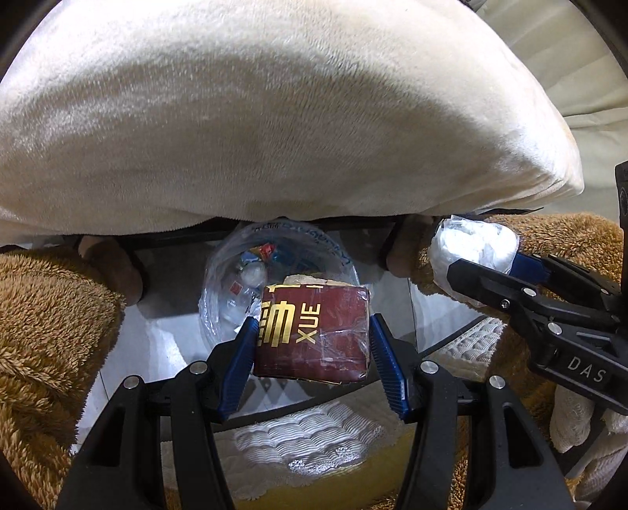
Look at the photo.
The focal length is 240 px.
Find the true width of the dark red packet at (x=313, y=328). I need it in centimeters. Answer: I'd say 5.1 centimeters.
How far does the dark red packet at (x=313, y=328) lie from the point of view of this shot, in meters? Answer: Approximately 0.108 meters.
